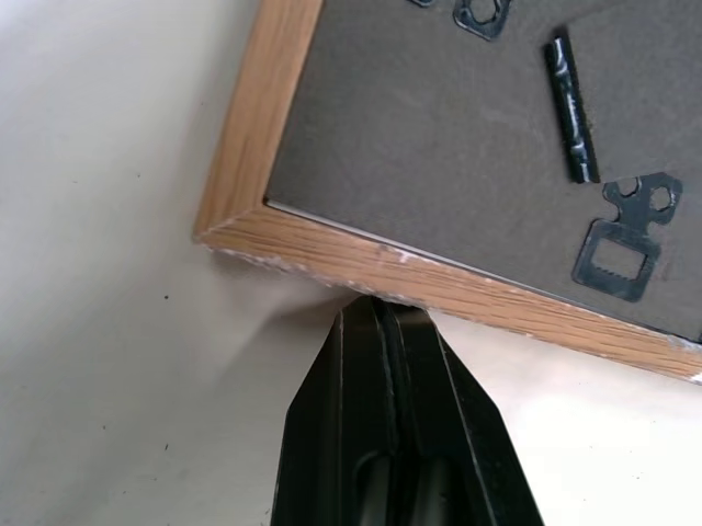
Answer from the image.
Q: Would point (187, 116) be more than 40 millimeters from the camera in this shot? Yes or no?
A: Yes
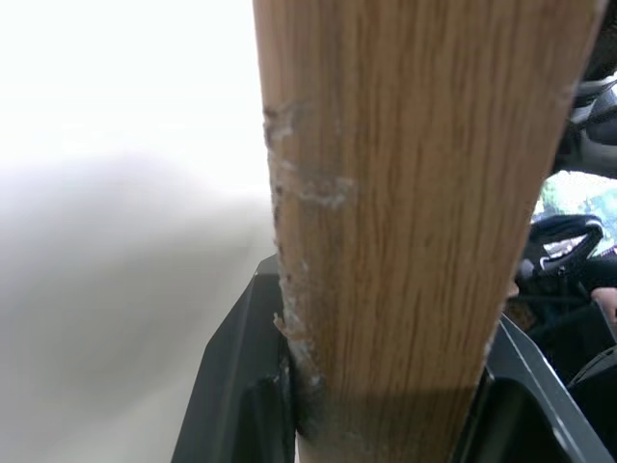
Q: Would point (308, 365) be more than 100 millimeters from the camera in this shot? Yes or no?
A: No
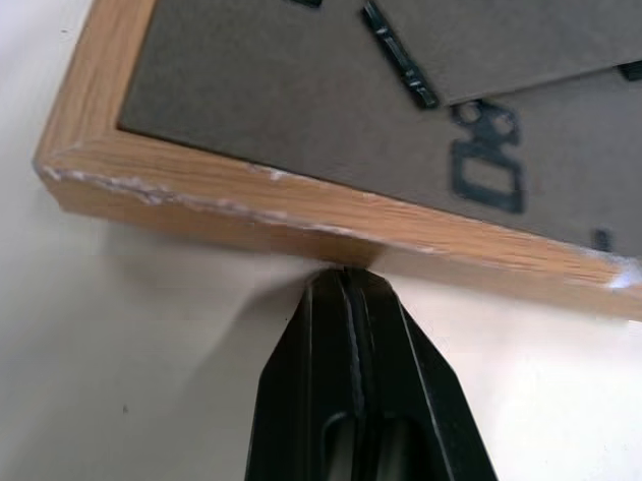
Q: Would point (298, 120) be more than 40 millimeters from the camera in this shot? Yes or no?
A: Yes
